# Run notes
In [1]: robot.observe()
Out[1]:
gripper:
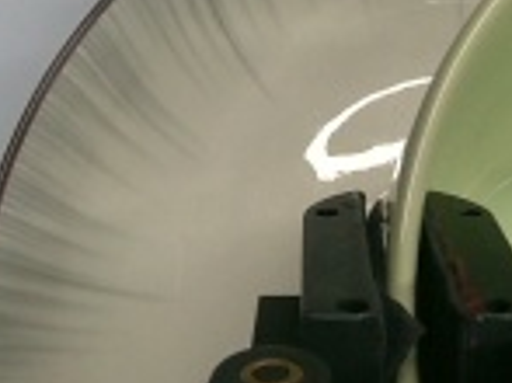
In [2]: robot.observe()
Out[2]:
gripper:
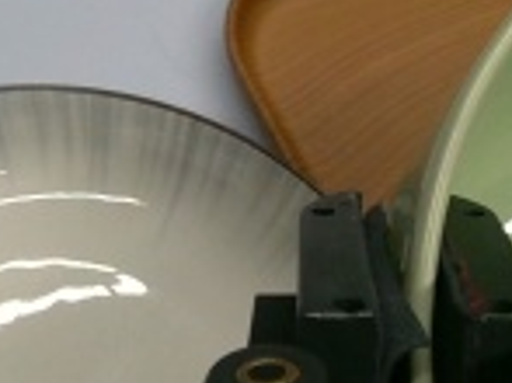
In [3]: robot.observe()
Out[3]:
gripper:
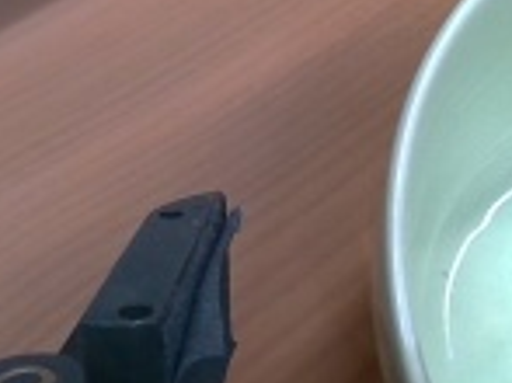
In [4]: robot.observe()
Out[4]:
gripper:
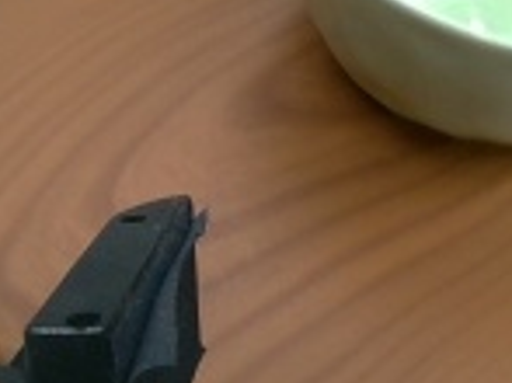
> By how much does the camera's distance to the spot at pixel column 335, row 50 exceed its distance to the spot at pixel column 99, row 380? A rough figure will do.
Around 12 centimeters deeper.
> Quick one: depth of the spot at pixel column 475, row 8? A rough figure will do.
Roughly 22 centimeters.
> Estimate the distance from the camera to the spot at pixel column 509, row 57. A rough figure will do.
Looks like 15 centimeters.
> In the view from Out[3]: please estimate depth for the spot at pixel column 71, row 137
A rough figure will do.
Estimated at 16 centimeters.
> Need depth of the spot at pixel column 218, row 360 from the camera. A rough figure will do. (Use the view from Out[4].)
It's 17 centimeters away.
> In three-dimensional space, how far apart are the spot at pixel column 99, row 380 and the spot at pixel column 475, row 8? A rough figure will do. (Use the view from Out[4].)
Best guess: 18 centimeters.
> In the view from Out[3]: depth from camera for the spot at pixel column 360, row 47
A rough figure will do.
Roughly 17 centimeters from the viewpoint.
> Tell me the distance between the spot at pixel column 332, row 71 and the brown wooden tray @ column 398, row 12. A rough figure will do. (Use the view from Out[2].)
It's about 3 centimeters.
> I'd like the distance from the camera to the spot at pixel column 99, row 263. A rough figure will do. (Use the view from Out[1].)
13 centimeters.
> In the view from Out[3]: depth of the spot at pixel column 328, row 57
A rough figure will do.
17 centimeters.
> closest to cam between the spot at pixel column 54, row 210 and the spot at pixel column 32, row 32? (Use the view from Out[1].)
The spot at pixel column 54, row 210 is nearer.
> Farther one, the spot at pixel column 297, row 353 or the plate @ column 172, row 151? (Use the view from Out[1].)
The plate @ column 172, row 151, I'd say.
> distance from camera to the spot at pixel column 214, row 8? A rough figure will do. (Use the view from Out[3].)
Depth: 17 centimeters.
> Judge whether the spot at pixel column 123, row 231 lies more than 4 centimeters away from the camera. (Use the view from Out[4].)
Yep
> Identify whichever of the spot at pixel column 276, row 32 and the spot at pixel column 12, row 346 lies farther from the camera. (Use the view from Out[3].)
I'd go with the spot at pixel column 276, row 32.
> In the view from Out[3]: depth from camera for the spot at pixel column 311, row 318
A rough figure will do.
Estimated at 15 centimeters.
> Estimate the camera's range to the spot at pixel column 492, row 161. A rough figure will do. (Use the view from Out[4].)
Around 20 centimeters.
